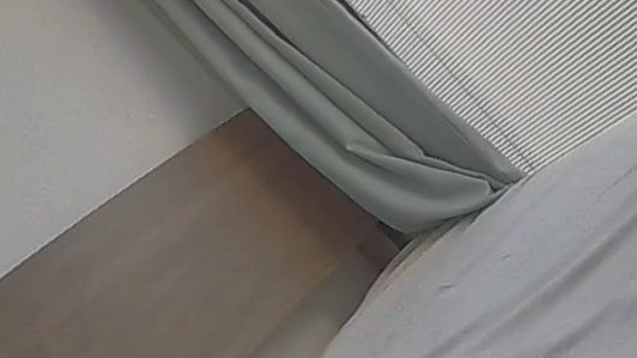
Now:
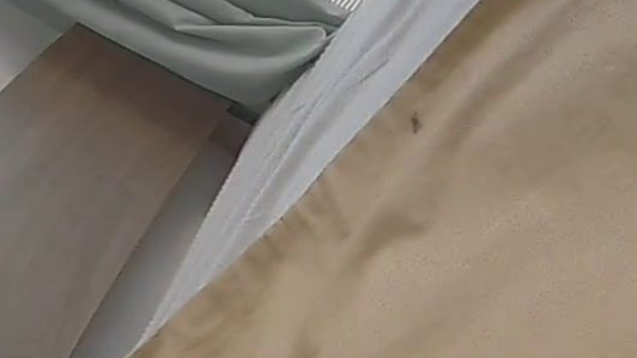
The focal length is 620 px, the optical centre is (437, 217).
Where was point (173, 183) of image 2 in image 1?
[307, 291]
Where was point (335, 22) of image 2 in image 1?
[502, 181]
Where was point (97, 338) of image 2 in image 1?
out of view
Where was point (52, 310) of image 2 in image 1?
out of view
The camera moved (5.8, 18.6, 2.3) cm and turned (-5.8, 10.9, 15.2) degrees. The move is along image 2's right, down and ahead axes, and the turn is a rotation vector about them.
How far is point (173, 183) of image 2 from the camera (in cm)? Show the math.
Same point in image 1: (307, 291)
Lens distortion: too large to triangulate
Depth ≈ 115.7 cm
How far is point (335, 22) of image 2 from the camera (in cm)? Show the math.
Same point in image 1: (502, 181)
Lens distortion: too large to triangulate
Depth ≈ 120.0 cm
